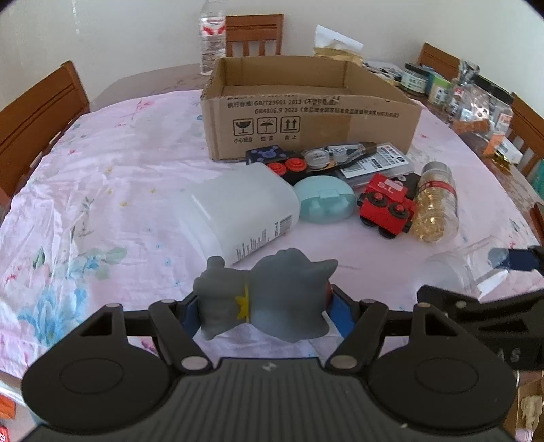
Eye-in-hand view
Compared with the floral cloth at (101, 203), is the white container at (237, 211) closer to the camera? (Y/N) Y
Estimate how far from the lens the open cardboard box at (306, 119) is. About 24.1 cm from the camera.
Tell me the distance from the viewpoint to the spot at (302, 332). That's 12.2 cm.
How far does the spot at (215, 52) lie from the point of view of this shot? I'd estimate 47.1 cm.
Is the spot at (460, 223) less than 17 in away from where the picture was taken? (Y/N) Y
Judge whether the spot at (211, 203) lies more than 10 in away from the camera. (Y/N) N
